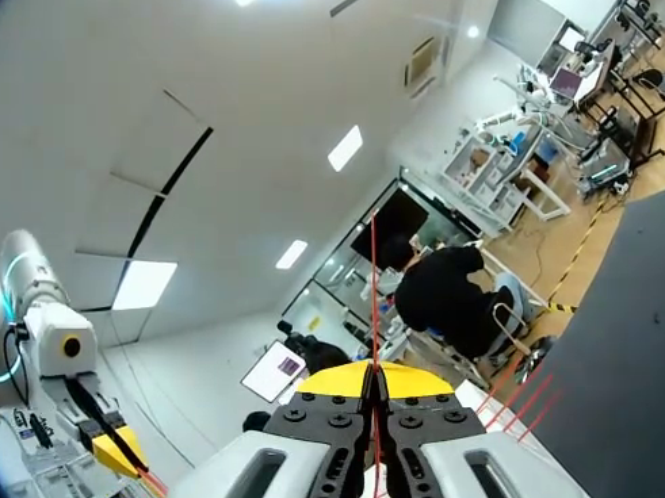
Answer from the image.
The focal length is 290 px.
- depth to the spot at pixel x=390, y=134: 4.53 m.
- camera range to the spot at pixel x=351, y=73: 2.52 m.
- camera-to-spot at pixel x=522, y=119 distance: 1.91 m.
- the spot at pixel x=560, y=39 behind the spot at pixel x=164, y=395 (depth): 0.47 m.
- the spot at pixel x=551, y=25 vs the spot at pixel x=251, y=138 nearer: The spot at pixel x=251, y=138.
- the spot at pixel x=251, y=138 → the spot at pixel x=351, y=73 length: 1.25 m.
